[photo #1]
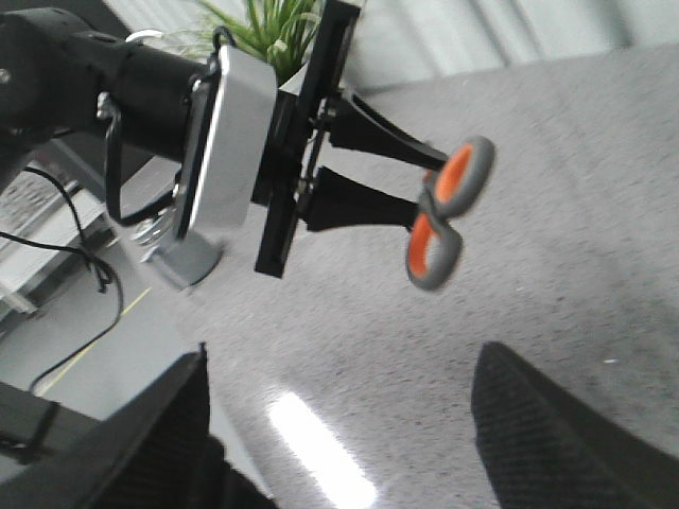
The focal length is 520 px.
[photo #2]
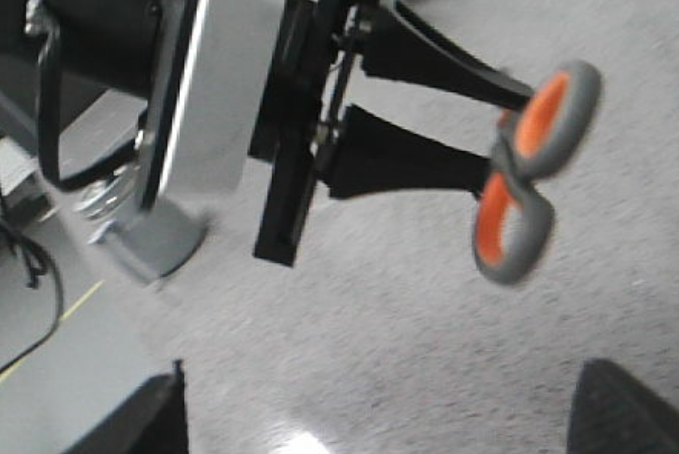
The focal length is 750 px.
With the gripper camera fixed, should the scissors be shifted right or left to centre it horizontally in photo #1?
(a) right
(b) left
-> (b)
